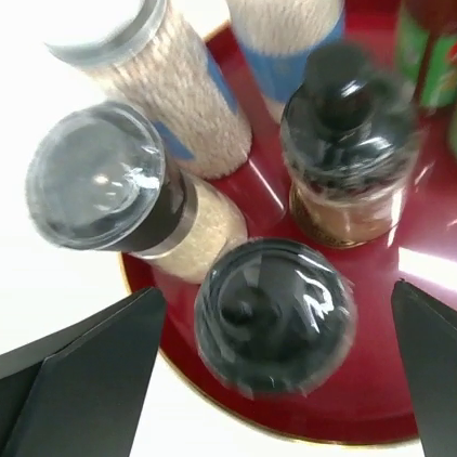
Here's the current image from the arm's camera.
* **the black-capped shaker at (345, 139) lateral displacement:** 0.027 m to the right
* **jaw tip to the black-capped bottle at (274, 314) distance:** 0.014 m
* **tool tip to the black-capped shaker at (345, 139) along axis:** 0.057 m
